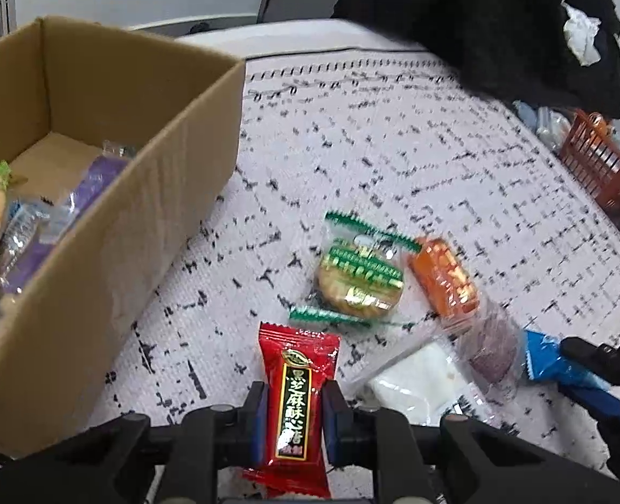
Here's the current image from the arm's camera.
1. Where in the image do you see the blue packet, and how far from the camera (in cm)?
x=542, y=361, 20.8 centimetres
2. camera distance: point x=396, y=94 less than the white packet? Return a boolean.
False
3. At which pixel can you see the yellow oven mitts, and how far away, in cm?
I don't see any yellow oven mitts in this image.
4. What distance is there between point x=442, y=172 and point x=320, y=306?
That's roughly 17.7 centimetres.
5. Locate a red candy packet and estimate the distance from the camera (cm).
x=297, y=399, 12.9 centimetres
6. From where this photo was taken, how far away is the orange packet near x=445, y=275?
Looks like 23.1 centimetres.
